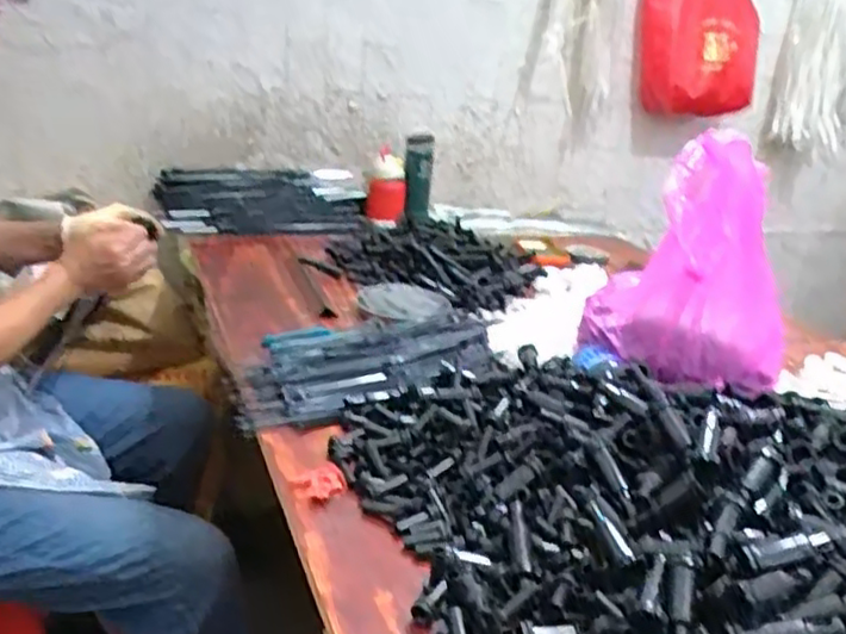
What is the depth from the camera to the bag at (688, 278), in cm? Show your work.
Opposite edges: (710, 129), (712, 385)
Physical size across the view ~ 28.6 cm
Size in pixels = sqrt((712 - 710)**2 + (385 - 129)**2) = 256 px
Focal length ~ 780 px
Depth = focal length * physical size / size in pixels = 780 * 28.6 / 256 = 87.1 cm
